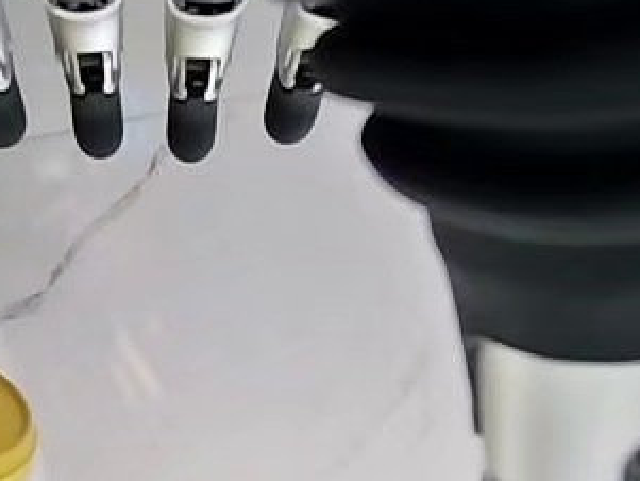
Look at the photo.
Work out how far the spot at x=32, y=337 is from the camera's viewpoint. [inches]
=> 25 in
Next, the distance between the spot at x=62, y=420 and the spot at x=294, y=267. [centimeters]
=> 31 cm
